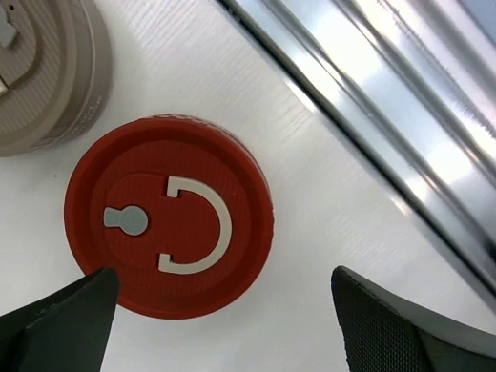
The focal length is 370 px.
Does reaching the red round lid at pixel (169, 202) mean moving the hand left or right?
left
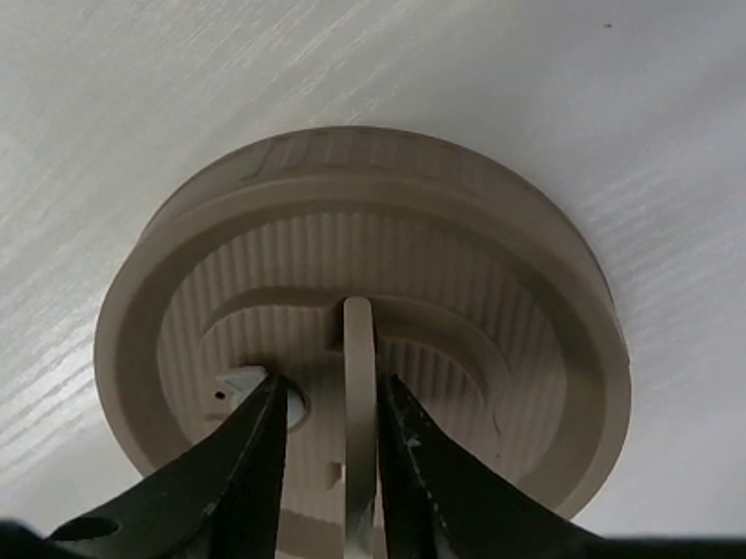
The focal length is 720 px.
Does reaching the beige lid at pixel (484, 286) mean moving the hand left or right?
right
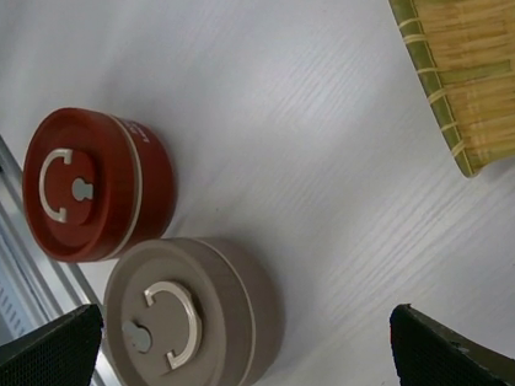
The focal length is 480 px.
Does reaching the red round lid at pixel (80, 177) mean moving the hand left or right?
left
